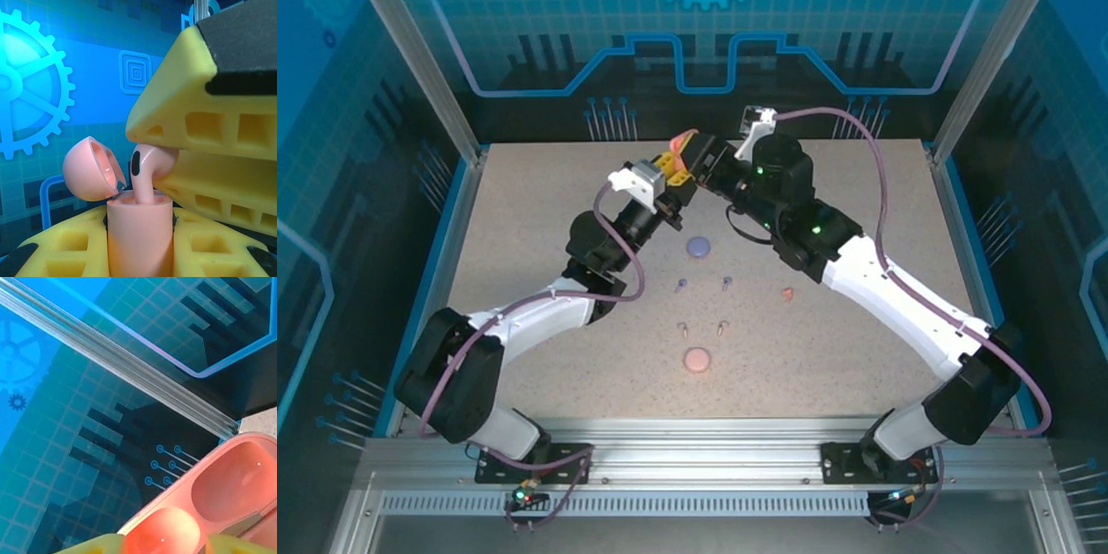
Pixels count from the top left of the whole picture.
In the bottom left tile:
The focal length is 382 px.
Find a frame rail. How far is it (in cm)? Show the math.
Pixel: (43, 311)
Endpoints: (30, 323), (45, 299)
Apparent span = sqrt((45 - 30)^2 + (323 - 299)^2) = 28 px
Actual span: about 5.4 cm
Depth = focal length * actual span / apparent span = 382 * 5.4 / 28 = 73.7 cm
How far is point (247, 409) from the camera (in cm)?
82.5
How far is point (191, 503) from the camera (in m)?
0.104
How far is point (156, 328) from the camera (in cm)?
69.6
